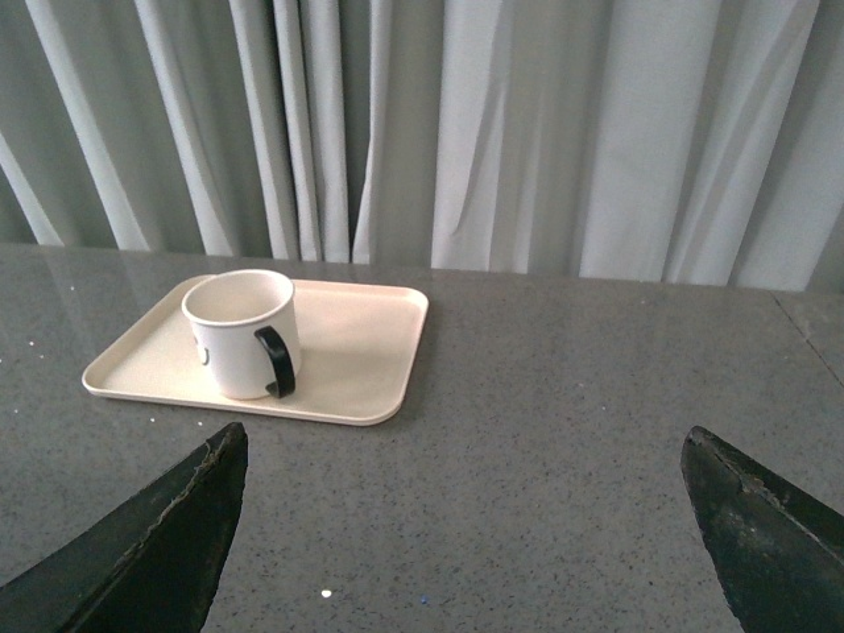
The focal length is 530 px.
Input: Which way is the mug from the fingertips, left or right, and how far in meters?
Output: Left: 0.185 m.
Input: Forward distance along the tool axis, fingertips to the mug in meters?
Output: 0.365 m.
